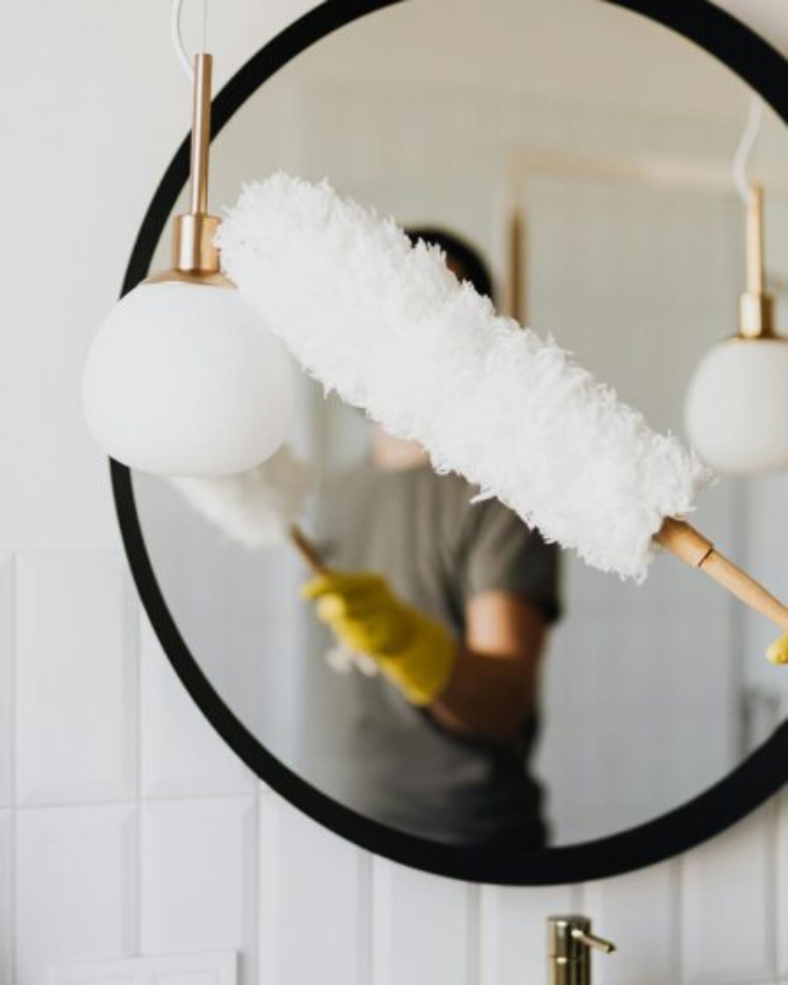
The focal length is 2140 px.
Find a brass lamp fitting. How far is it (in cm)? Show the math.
Pixel: (197, 217)
Edge pixels: (192, 282), (204, 53)
Apparent size = sqrt((204 - 192)^2 + (282 - 53)^2) = 229 px
Physical size: about 16.2 cm
Depth = focal length * physical size / apparent size = 2140 * 16.2 / 229 = 151.4 cm
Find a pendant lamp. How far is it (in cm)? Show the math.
Pixel: (189, 352)
Edge pixels: (185, 475), (203, 53)
Apparent size = sqrt((203 - 185)^2 + (475 - 53)^2) = 422 px
Physical size: about 29.3 cm
Depth = focal length * physical size / apparent size = 2140 * 29.3 / 422 = 148.6 cm
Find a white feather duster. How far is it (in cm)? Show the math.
Pixel: (456, 372)
Edge pixels: (231, 210), (660, 526)
Apparent size = sqrt((660 - 231)^2 + (526 - 210)^2) = 533 px
Physical size: about 36.4 cm
Depth = focal length * physical size / apparent size = 2140 * 36.4 / 533 = 146.1 cm
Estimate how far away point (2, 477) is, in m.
1.761
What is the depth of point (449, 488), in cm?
182.4
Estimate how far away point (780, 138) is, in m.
1.938
